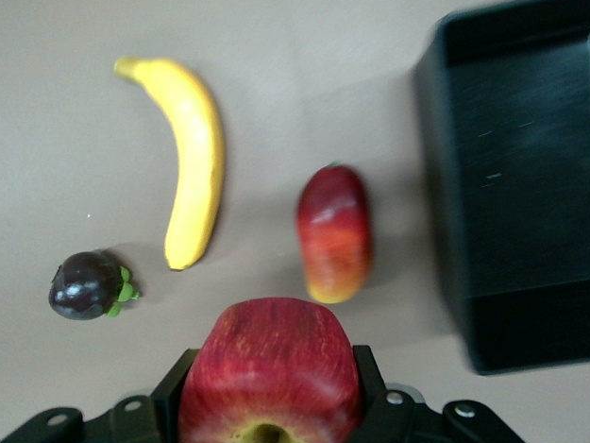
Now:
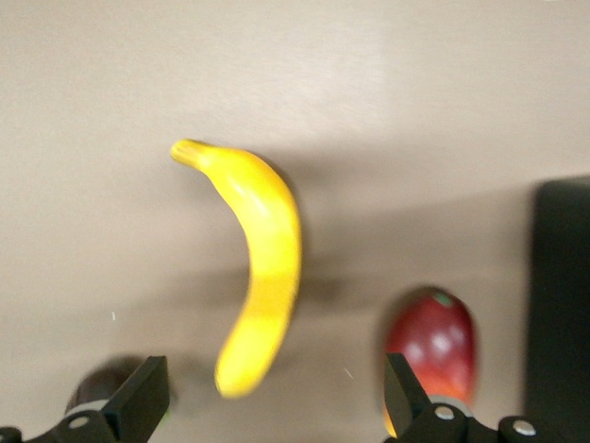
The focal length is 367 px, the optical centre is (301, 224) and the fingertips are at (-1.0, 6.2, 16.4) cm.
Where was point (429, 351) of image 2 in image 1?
[325, 210]
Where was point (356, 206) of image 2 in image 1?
[266, 102]
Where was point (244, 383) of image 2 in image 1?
[187, 255]
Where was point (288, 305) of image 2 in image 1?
[211, 184]
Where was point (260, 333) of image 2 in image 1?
[192, 212]
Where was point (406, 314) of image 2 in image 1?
[309, 186]
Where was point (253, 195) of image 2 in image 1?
[177, 95]
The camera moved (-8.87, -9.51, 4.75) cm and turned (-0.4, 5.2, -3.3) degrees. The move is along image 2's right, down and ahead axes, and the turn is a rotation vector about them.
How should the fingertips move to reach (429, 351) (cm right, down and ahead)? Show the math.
In image 1: (325, 210)
Lens distortion: small
Without the rotation = (325, 210) rotated by (0.4, -5.2, 3.3) degrees = (293, 208)
Parallax in y = 208 − 351 = -143 px
Pixels from centre = 208 − 224 = -16 px
Depth = (focal length × move down − pixels from centre × move ahead) / parallax = (367 × (-9.51) − (-16) × 4.75) / (-143) = (-3490.17 − (-76)) / (-143) = -3414.17 / (-143) = 23.9 cm
Right of the camera = (x − centre x) × depth / focal length = (429 − 301) × 23.9 / 367 = 8.3 cm
Down from the camera = (y − centre y) × depth / focal length = (351 − 224) × 23.9 / 367 = 8.3 cm
From the fingertips = (right, down, depth) − fingertips = (8.3, 8.3, 23.9) − (-1.0, 6.2, 16.4) = (9.3, 2.1, 7.5) cm
Would the fingertips close on that exact spot? no
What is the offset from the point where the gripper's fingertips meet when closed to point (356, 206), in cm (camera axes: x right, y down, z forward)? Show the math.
In image 1: (266, 102)
Lens distortion: small
Without the rotation = (266, 102) rotated by (0.4, -5.2, 3.3) degrees = (239, 95)
Parallax in x = 239 − 356 = -117 px
Pixels from centre = 239 − 301 = -62 px
Depth = (focal length × move right − pixels from centre × move ahead) / parallax = (367 × (-8.87) − (-62) × 4.75) / (-117) = (-3255.29 − (-294.5)) / (-117) = -2960.79 / (-117) = 25.3 cm
Right of the camera = (x − centre x) × depth / focal length = (356 − 301) × 25.3 / 367 = 3.8 cm
Down from the camera = (y − centre y) × depth / focal length = (206 − 224) × 25.3 / 367 = -1.2 cm
From the fingertips = (right, down, depth) − fingertips = (3.8, -1.2, 25.3) − (-1.0, 6.2, 16.4) = (4.8, -7.4, 8.9) cm
Would the fingertips close on that exact spot? no
